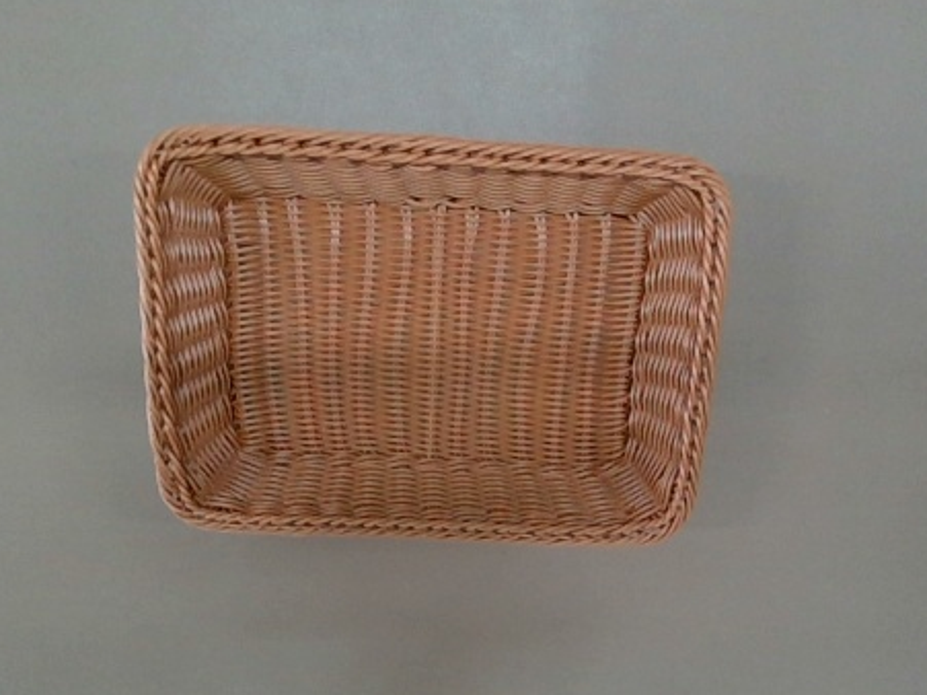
The longest visible dimension of the brown basket at (x=412, y=336) is 34 cm.
